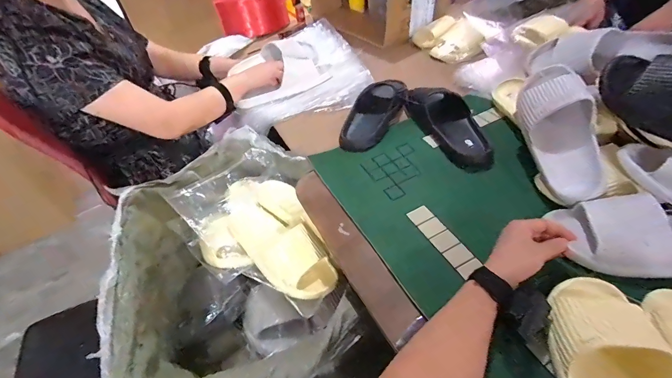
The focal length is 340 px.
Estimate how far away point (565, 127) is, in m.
0.546
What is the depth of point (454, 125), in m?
0.689
